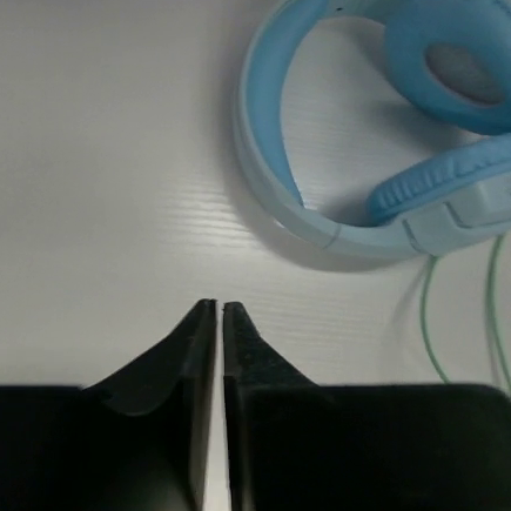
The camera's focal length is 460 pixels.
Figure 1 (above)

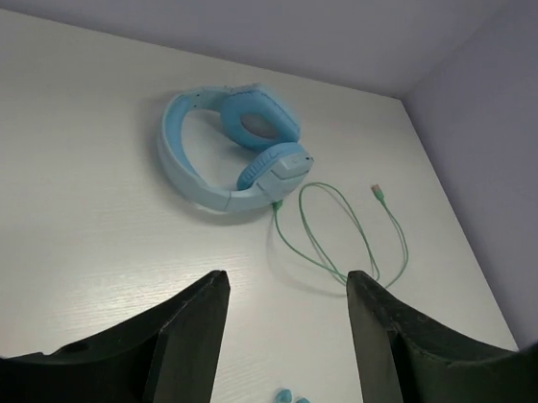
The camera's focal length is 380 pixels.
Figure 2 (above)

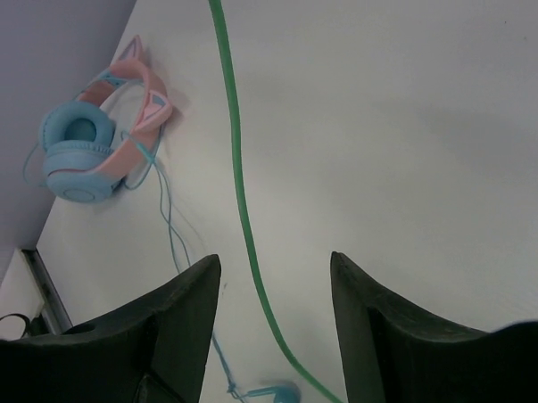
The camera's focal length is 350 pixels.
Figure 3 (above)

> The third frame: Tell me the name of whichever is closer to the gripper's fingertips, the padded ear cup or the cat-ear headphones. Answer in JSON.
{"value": "cat-ear headphones"}
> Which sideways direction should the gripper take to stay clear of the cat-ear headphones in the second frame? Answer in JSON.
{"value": "right"}
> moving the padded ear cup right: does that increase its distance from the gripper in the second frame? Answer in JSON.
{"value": false}
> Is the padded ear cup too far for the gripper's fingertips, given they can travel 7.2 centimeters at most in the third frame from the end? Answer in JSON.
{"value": true}
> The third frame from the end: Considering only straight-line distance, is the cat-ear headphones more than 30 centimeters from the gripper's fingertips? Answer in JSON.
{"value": false}
